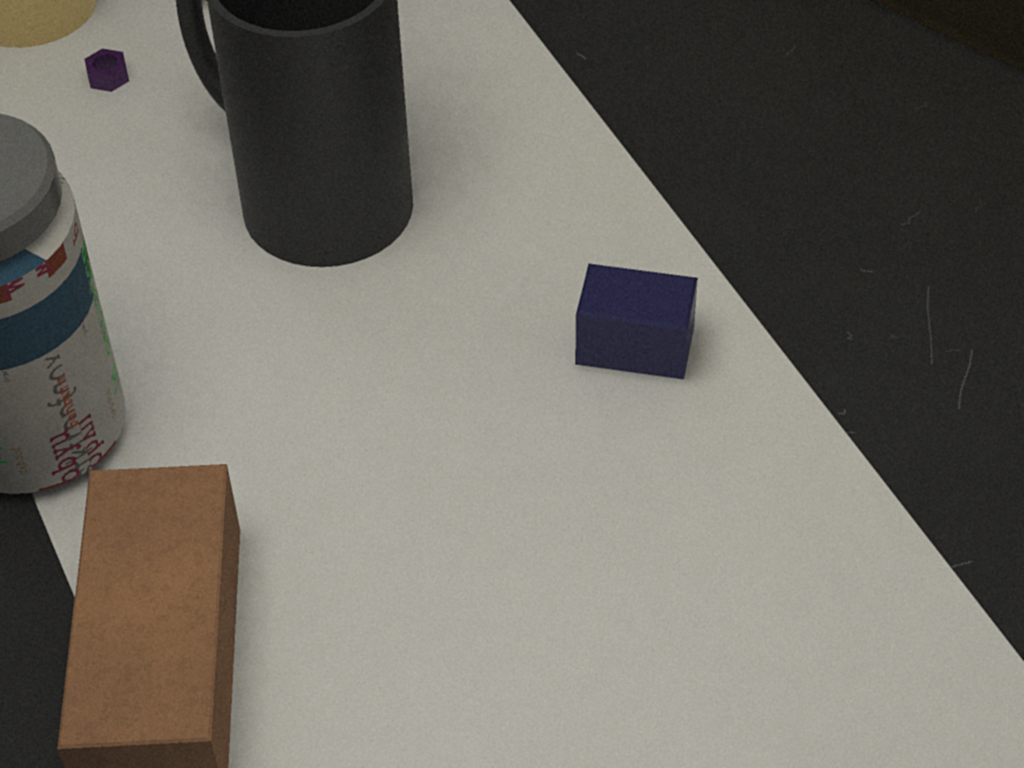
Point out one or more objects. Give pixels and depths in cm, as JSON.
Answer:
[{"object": "box", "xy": [153, 621], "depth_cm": 60.2}]

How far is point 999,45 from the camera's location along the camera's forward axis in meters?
0.81

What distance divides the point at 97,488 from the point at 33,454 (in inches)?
1.48

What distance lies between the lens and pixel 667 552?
0.66 meters

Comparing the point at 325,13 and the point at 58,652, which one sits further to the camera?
the point at 325,13

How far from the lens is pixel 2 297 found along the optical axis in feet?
1.99

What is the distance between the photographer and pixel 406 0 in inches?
33.60

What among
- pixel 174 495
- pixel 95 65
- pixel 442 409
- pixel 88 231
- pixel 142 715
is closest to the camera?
pixel 142 715

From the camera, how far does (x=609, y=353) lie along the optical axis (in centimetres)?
70.6

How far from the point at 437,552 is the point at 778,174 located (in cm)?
22.0

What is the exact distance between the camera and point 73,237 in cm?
62.3

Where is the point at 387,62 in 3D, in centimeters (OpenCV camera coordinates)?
(-4.3, -11.2, 69.8)

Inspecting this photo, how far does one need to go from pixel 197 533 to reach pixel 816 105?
0.33m

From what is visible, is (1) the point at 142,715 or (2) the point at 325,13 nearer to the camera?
(1) the point at 142,715

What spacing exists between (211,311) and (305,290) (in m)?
0.04

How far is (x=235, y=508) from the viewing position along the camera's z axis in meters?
0.66

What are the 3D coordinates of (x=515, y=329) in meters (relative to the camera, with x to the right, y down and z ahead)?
(0.001, -0.020, 0.728)

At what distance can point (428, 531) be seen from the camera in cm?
66.9
